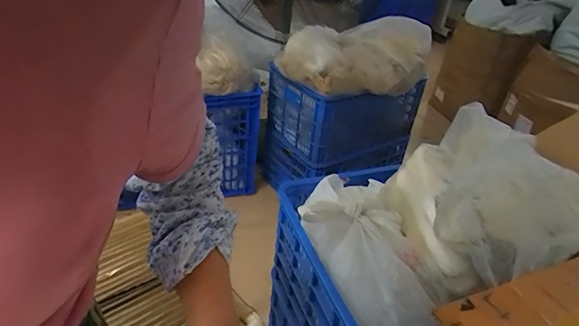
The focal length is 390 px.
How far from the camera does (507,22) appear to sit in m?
2.157

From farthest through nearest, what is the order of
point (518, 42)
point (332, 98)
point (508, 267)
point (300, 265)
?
point (518, 42), point (332, 98), point (300, 265), point (508, 267)

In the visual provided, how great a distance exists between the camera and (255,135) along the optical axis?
1.540m

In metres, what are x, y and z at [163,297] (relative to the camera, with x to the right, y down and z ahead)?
(-0.217, 0.230, 0.679)

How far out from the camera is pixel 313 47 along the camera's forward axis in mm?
1323

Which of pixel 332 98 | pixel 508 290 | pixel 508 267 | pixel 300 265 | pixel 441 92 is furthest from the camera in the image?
pixel 441 92

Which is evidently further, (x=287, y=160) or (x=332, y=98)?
(x=287, y=160)

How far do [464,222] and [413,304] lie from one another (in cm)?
16.9

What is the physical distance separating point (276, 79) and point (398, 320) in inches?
43.65

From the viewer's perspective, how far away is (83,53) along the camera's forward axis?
169mm

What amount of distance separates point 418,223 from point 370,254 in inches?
4.36

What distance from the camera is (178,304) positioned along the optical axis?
0.670 meters

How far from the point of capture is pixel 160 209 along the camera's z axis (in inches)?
14.06

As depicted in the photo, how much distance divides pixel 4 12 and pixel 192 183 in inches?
8.92

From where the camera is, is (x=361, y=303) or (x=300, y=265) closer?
(x=361, y=303)

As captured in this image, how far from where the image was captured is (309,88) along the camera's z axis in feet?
4.506

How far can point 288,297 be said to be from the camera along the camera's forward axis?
98.6cm

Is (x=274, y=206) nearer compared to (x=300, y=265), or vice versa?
(x=300, y=265)

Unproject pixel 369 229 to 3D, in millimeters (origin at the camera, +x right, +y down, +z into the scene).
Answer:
(152, 125, 752)

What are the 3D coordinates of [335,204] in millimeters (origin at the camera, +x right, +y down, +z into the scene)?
(89, 80, 766)

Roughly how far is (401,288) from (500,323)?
197 mm

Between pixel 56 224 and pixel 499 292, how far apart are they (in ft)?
1.783

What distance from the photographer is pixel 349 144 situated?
59.64 inches
